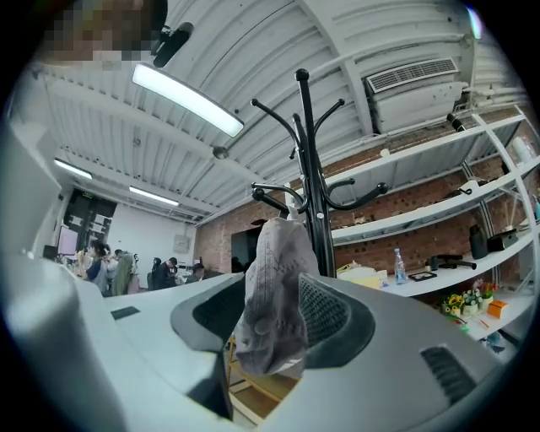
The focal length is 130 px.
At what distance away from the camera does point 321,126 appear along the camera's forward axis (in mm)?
1443

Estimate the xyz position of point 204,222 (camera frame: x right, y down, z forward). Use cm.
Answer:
(-208.7, 27.5, 379.4)

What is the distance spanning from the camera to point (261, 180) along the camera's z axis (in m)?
2.426

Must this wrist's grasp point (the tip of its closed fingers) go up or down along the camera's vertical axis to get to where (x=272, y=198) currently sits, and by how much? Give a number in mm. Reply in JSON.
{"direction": "up", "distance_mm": 79}

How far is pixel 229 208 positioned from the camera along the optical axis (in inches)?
116.85

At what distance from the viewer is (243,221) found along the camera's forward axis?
2591 mm

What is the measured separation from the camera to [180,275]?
8.915ft

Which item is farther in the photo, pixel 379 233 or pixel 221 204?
pixel 221 204

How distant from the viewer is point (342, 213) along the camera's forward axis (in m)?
1.364

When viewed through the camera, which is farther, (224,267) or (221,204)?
(221,204)

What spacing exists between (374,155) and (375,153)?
3.3cm

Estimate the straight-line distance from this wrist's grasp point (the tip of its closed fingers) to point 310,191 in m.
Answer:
0.198

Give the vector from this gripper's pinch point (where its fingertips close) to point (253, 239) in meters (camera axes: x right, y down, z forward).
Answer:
(-0.207, 0.274, 1.500)

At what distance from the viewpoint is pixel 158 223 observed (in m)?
3.460

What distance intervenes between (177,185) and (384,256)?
3.802m

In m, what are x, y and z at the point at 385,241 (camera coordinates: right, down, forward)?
(1.142, 0.279, 1.001)

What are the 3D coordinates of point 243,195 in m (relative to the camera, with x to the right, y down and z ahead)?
(-0.633, -0.435, 2.956)

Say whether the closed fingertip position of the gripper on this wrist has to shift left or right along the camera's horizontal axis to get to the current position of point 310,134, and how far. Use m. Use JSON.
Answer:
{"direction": "right", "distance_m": 0.076}

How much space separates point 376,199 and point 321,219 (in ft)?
4.635

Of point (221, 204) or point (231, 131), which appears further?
point (221, 204)

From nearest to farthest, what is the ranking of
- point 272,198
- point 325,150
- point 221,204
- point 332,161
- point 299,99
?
point 272,198 < point 299,99 < point 332,161 < point 325,150 < point 221,204

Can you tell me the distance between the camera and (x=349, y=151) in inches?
55.80

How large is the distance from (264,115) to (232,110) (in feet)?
1.277

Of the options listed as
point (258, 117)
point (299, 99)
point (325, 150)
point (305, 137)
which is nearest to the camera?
point (305, 137)

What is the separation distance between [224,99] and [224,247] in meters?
2.751

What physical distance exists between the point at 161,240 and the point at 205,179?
2944mm

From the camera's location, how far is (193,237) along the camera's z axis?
4270 mm
